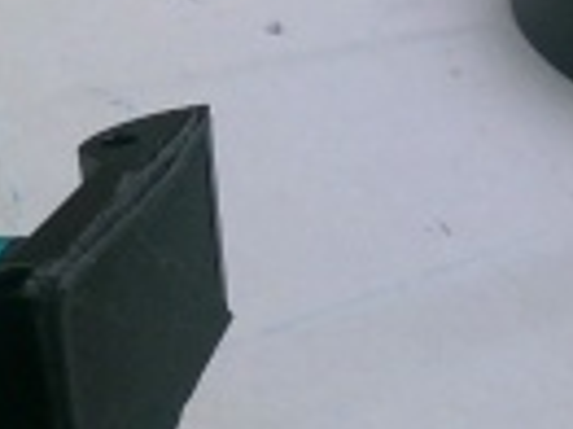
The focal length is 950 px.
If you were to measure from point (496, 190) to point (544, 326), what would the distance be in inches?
1.86

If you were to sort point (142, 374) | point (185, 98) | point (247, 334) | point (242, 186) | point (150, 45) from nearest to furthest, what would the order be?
point (142, 374) → point (247, 334) → point (242, 186) → point (185, 98) → point (150, 45)

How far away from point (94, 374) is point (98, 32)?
9.05 inches

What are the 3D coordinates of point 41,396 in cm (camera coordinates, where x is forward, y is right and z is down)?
(7.4, -1.7, 1.3)

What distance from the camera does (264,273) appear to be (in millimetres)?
217

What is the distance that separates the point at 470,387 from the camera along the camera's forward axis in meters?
0.192

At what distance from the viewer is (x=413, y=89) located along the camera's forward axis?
275 mm

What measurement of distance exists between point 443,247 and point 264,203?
0.045 m

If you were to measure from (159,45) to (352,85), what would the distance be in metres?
0.059

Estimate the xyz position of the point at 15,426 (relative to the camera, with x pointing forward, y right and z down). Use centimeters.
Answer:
(7.5, -1.9, 1.5)

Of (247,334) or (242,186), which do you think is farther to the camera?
(242,186)

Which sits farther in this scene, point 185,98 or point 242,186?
point 185,98

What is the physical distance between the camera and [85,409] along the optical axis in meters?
0.076

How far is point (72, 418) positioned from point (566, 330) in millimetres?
150

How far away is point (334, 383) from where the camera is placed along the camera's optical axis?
0.193 meters

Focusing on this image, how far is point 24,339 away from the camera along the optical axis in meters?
0.073

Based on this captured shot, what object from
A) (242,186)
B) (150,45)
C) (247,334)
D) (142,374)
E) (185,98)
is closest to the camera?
(142,374)

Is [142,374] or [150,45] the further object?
[150,45]

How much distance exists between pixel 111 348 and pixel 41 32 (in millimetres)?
229

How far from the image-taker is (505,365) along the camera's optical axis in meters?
0.196

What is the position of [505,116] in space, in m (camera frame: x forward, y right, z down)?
(0.265, 0.063, -0.028)

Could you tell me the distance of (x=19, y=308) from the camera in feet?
0.236

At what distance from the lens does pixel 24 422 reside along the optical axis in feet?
0.246
